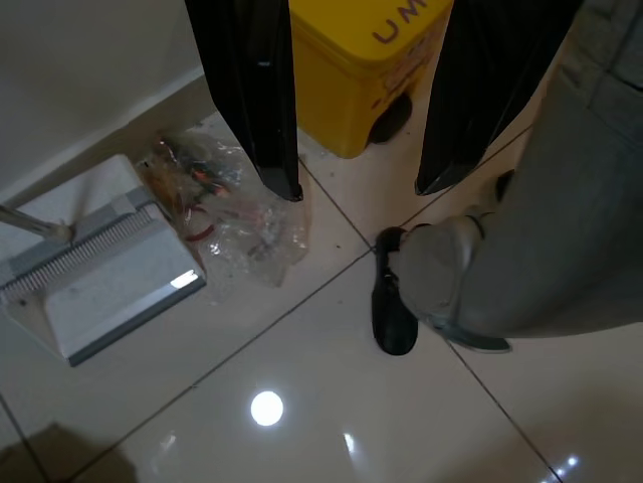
[request] I'd like the distance from the camera to the point at x=367, y=312.
[reply] around 609 mm
[request] Where along the depth axis is the point at x=242, y=121, counting from the camera?
[reply] around 76 mm
[request] How far from the point at x=376, y=231 is the point at x=124, y=323?
[reply] around 401 mm
[request] The point at x=374, y=163 is how far from the point at x=359, y=187?
[reply] around 49 mm
[request] What's the depth of the point at x=371, y=263 in this frame?
[reply] around 621 mm
[request] Depth estimate for the point at x=124, y=323, please.
[reply] around 572 mm
[request] Say the depth of the point at x=374, y=163.
[reply] around 650 mm
